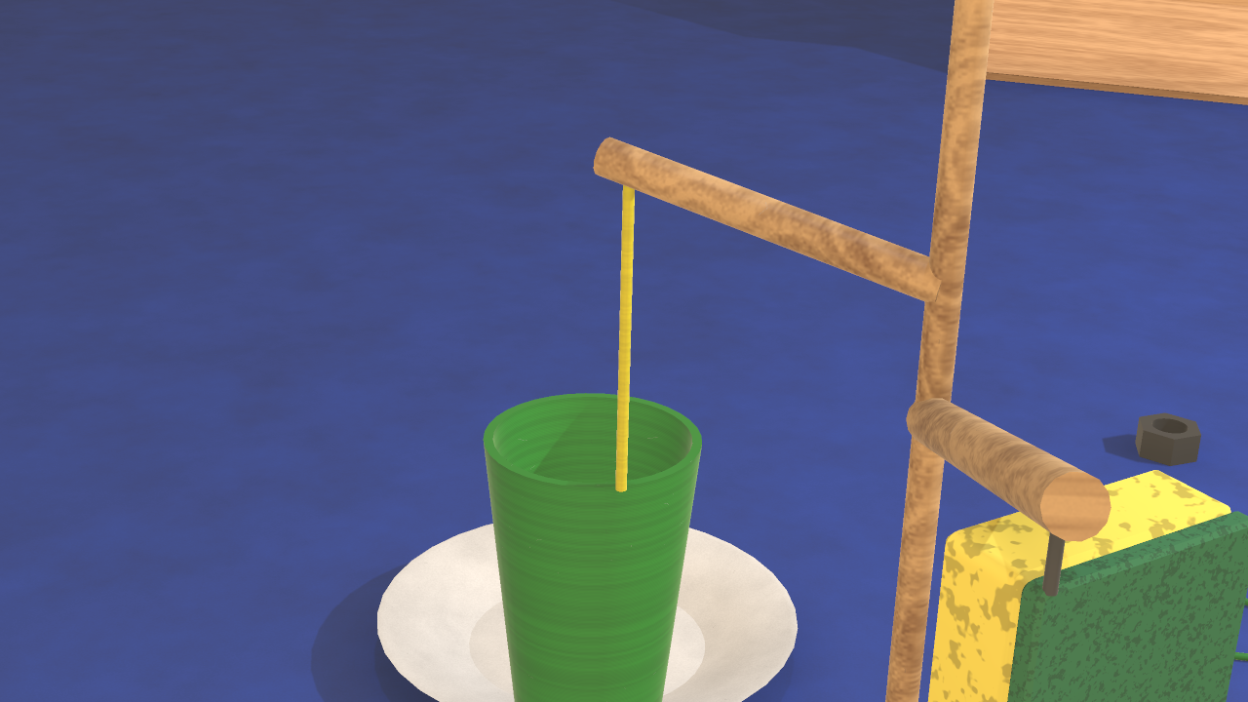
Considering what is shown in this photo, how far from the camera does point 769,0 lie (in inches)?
87.92

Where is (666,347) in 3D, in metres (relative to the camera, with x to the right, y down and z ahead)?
(0.028, -0.002, 1.098)

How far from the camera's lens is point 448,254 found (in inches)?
49.47

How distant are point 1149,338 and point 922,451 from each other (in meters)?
0.753

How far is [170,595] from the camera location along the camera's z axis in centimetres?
79.6

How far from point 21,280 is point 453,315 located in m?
0.315

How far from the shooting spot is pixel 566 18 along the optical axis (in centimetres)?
209.2

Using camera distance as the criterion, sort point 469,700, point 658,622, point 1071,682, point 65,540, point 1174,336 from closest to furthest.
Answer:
point 1071,682, point 658,622, point 469,700, point 65,540, point 1174,336

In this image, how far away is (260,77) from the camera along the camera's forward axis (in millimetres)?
1763

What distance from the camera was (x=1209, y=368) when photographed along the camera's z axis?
1.087 m

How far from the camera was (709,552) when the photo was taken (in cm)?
81.2

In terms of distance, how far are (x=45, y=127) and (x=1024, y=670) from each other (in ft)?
4.622

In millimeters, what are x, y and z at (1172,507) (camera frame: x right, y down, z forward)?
(115, 33, 351)

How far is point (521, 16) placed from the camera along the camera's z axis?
2097 mm

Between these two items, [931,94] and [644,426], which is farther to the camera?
[931,94]

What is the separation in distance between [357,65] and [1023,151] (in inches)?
28.51

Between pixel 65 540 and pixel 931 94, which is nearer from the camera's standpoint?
pixel 65 540
